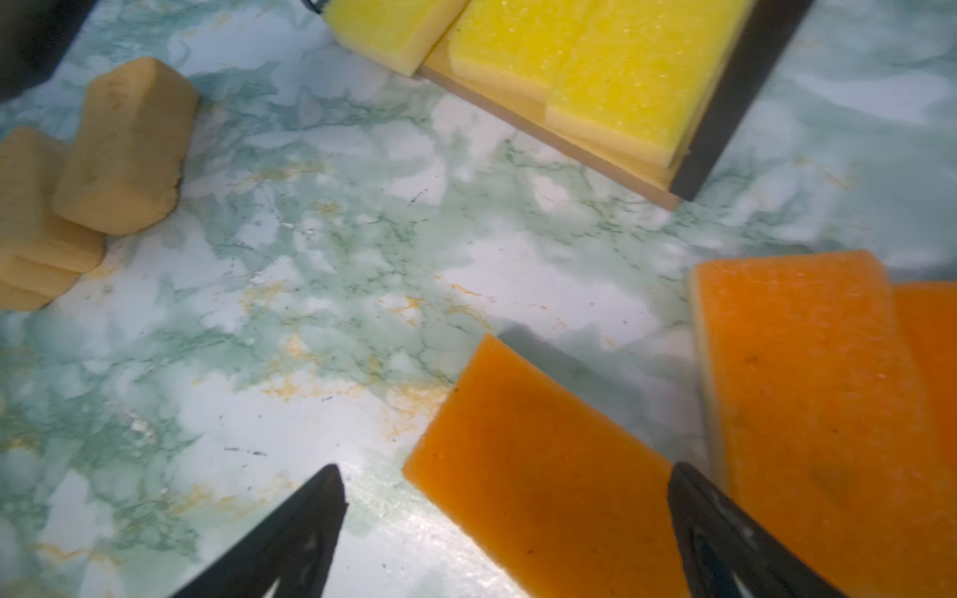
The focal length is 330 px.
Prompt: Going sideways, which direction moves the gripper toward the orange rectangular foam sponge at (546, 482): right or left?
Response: Right

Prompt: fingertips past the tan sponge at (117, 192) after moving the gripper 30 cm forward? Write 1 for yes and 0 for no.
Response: 1

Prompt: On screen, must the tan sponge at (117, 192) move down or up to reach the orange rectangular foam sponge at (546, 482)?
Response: Down

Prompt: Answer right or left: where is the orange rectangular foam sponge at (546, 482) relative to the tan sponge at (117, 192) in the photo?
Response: Right

